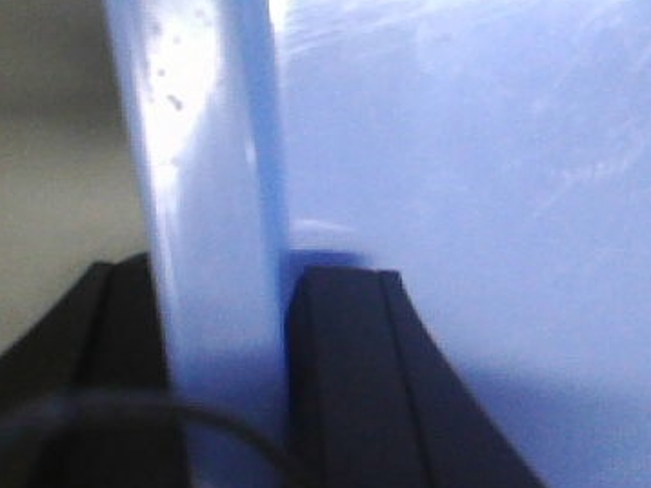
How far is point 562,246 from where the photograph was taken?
0.142 metres

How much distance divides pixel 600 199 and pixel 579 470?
49 mm

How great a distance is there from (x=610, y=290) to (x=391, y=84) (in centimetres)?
4.8

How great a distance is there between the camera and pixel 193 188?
0.095 m

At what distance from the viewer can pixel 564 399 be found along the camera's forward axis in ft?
0.511

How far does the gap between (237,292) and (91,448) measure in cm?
2.3

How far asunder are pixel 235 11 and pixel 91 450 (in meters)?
0.046

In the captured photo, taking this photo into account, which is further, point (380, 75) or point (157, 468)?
point (380, 75)

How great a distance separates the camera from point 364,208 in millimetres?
136

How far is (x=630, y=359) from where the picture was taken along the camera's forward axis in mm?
150

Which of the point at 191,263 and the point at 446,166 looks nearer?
the point at 191,263

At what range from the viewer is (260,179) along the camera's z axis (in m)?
0.098

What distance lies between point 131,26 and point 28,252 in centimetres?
93.6

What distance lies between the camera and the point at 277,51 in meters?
0.129

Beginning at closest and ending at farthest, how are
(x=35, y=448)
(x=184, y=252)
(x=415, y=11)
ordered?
(x=35, y=448) → (x=184, y=252) → (x=415, y=11)

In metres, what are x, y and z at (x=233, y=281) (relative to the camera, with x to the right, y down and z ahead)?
(-0.010, 0.004, 0.099)

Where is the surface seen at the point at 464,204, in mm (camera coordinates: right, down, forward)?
(20, -6, 136)

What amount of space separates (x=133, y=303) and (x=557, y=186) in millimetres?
68

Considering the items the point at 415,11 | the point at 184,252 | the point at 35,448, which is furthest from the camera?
the point at 415,11

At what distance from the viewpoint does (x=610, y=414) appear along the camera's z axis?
156 millimetres

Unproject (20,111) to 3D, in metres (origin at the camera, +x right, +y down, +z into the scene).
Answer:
(-0.323, -0.138, 0.921)

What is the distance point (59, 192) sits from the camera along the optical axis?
0.974 meters

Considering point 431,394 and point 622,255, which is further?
point 622,255
